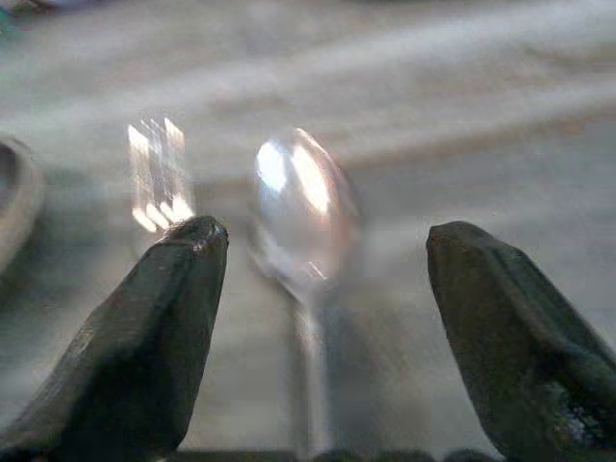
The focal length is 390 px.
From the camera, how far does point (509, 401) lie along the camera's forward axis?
2.54 inches

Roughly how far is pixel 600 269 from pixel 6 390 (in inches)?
8.12

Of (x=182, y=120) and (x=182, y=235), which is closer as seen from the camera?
(x=182, y=235)

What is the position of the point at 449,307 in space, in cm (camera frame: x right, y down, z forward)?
(3.2, 1.8, 8.5)

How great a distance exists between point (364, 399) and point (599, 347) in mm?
69

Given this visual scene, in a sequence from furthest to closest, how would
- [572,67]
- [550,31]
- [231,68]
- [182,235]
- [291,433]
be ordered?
[231,68]
[550,31]
[572,67]
[291,433]
[182,235]

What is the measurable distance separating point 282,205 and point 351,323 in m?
0.049

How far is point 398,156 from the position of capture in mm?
185

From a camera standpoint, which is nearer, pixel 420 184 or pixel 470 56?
pixel 420 184

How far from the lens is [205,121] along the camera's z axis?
0.798ft

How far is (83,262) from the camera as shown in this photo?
16.8 centimetres

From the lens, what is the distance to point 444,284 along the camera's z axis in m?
0.089

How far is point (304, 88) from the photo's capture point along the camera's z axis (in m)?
0.252

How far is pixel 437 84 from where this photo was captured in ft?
0.743

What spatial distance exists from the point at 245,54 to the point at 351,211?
0.208 meters

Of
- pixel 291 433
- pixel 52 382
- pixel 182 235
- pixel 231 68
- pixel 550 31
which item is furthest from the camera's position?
pixel 231 68

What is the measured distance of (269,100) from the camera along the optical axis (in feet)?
0.815

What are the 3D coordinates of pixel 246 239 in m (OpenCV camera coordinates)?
(-0.025, 0.005, 0.161)

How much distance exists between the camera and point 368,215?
0.160 m

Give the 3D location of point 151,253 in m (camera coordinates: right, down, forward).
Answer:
(-0.030, 0.005, 0.075)

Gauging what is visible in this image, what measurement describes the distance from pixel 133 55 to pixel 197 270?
0.358m

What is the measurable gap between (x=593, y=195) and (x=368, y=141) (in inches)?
3.90

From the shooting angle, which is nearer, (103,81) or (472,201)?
(472,201)
